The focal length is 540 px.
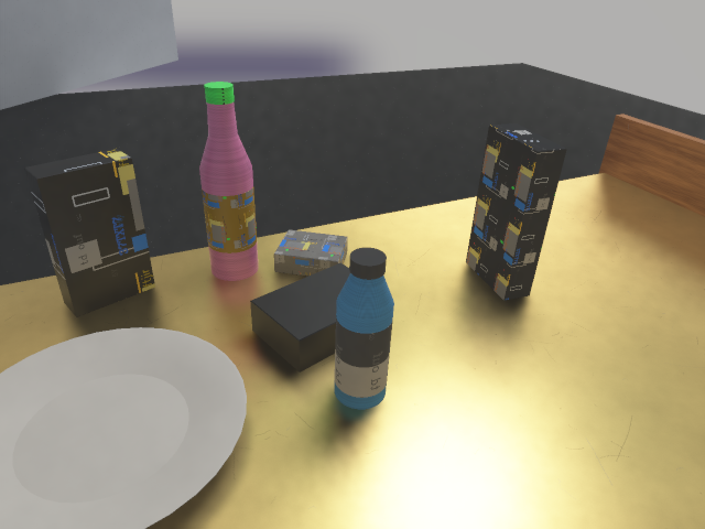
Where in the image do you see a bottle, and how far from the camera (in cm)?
(227, 190), 60.5 cm

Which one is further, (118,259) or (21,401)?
(118,259)

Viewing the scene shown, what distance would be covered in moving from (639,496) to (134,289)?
0.548 metres

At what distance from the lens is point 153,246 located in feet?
7.500

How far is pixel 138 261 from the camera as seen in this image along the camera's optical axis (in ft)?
2.029

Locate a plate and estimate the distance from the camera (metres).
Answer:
(115, 429), 0.458 metres

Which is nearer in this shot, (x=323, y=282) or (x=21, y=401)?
(x=21, y=401)

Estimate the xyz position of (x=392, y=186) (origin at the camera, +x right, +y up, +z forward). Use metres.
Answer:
(0.221, 0.427, 2.939)

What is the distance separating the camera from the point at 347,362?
46.9 cm

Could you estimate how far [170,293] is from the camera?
2.097 feet

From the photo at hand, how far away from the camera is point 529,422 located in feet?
1.599

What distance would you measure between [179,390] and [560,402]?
0.360 meters

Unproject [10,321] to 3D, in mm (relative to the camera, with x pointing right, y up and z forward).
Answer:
(-373, -62, 583)

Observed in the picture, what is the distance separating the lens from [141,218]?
600mm

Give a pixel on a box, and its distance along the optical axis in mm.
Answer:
[301,316], 542 mm

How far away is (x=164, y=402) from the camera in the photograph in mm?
486

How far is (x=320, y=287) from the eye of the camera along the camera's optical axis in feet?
1.934

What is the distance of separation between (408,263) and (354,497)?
0.362 m

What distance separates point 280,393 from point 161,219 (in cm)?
218.1
